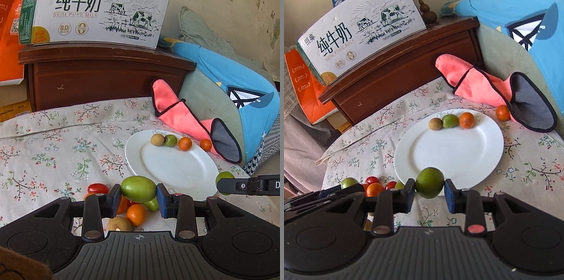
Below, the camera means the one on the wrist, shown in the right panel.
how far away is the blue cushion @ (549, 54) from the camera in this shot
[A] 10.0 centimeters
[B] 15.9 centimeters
B
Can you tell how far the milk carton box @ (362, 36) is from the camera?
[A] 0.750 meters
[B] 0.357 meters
B
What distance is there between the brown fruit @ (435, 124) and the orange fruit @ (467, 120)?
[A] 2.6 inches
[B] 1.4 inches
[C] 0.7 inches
A
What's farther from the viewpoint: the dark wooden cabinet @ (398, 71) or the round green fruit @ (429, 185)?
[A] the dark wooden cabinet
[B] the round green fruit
A
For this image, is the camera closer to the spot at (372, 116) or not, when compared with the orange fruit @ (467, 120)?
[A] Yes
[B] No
B
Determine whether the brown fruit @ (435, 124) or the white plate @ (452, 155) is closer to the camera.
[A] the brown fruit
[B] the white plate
B
